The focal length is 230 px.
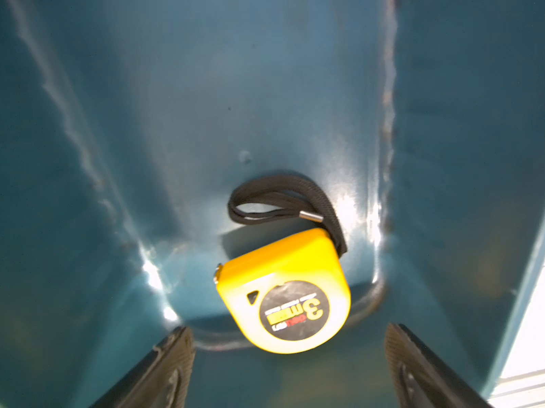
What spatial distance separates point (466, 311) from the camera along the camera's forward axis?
0.294 ft

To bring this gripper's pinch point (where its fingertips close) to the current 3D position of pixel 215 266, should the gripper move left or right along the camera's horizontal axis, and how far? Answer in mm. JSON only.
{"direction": "left", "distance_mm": 35}

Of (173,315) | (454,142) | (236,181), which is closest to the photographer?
(454,142)

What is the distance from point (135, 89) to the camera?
0.308 feet

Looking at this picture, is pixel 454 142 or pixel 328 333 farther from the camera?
pixel 328 333

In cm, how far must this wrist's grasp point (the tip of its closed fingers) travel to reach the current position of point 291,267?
2.6

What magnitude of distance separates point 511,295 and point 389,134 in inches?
2.84

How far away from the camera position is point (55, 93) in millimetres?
91

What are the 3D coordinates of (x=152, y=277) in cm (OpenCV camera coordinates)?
(-6.6, 3.8, 12.8)

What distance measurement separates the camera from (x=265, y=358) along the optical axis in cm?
14.2

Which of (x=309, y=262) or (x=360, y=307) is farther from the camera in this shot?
(x=360, y=307)

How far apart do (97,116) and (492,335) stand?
171 mm

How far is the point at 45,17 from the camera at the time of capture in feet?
0.274

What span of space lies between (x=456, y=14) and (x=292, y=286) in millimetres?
111

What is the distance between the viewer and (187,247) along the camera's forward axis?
12.3 centimetres

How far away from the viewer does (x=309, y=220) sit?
11.7 centimetres

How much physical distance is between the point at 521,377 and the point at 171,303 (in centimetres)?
30.7

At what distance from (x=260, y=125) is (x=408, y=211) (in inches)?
3.17

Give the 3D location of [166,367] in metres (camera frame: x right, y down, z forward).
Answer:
(-0.037, 0.054, 0.082)

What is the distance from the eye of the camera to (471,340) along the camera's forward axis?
8.9 cm

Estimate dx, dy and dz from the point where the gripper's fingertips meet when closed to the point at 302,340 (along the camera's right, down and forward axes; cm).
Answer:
(1.1, 1.4, 1.9)

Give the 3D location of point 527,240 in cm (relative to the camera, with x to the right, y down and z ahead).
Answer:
(7.6, 1.0, 6.5)

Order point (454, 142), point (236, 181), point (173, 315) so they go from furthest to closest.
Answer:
point (173, 315) → point (236, 181) → point (454, 142)

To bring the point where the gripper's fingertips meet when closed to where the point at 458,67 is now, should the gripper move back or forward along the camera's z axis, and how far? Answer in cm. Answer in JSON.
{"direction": "back", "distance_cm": 1.9}

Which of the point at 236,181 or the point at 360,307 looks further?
the point at 360,307

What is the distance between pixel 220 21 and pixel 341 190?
0.084 metres

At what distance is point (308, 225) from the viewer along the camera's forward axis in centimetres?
11.9
